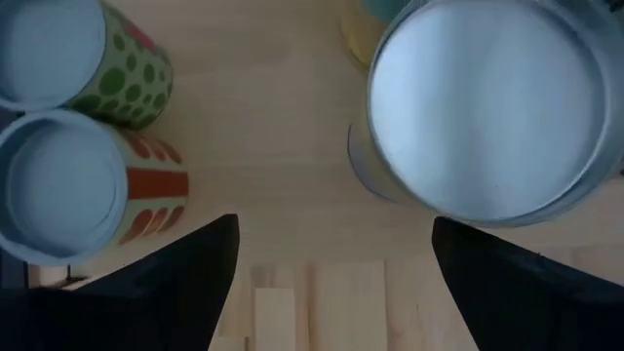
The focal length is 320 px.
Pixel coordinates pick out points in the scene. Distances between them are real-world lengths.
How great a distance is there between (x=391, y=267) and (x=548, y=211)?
4.50 inches

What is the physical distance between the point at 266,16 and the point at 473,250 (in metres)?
0.169

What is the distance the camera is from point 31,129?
0.440 feet

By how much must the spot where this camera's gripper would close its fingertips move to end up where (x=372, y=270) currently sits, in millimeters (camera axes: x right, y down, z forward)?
(26, 37, 84)

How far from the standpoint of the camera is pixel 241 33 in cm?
18.6

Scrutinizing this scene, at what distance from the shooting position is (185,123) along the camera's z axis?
186 millimetres

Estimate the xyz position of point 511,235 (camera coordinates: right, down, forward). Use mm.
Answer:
(110, 32, 175)

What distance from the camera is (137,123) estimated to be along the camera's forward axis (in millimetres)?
174

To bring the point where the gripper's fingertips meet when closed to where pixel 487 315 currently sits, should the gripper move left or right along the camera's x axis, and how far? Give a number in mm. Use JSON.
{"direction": "right", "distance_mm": 34}

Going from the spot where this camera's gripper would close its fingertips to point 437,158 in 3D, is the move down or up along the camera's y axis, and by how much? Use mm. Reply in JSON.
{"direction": "up", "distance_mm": 25}

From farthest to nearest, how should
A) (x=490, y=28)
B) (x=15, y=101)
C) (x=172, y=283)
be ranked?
(x=15, y=101)
(x=490, y=28)
(x=172, y=283)

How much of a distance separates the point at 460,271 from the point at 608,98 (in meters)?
0.059

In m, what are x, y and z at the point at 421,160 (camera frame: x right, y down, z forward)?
(0.030, -0.005, 0.088)

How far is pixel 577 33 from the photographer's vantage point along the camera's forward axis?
0.083 metres

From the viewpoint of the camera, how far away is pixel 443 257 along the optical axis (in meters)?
0.100

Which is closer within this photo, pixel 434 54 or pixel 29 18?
pixel 434 54

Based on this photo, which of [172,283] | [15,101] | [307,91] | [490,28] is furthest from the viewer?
[307,91]

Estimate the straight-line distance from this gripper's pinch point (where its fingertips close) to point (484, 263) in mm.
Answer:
44

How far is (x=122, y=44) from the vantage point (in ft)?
0.459

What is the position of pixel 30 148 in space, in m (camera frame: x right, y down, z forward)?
(-0.123, -0.013, 0.135)

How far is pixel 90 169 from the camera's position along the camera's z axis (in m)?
0.132

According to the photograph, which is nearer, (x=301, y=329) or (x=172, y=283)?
(x=172, y=283)

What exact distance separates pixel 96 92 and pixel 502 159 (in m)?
0.157

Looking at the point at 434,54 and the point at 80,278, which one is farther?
the point at 80,278

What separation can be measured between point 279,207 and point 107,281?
0.123 meters

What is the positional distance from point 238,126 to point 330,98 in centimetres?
5.6

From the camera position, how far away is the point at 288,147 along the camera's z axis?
183 millimetres
